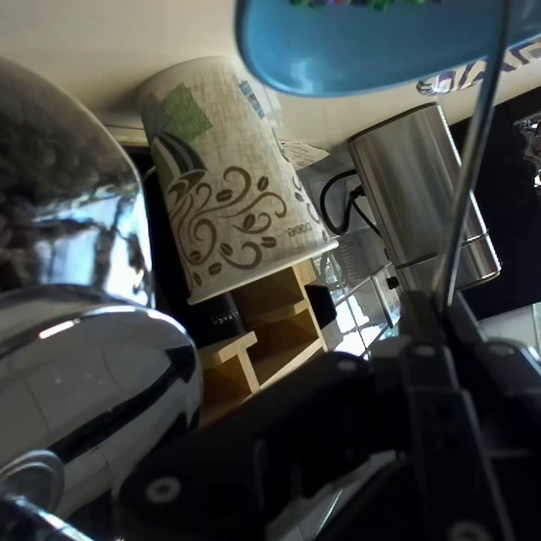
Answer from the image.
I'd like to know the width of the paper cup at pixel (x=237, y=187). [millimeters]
67
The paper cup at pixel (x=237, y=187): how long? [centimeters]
11.3
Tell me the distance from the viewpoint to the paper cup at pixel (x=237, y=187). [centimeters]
27.1
